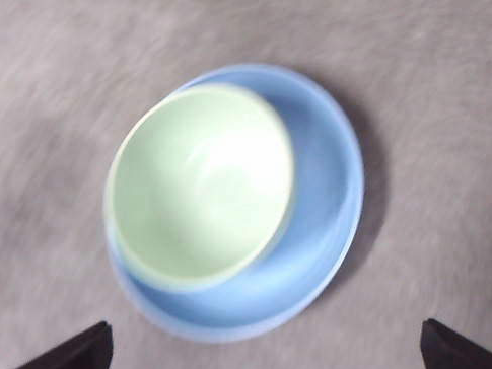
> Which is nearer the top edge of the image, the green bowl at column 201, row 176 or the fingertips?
The green bowl at column 201, row 176
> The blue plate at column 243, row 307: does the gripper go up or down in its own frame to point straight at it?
Down
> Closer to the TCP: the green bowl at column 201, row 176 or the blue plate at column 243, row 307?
The blue plate
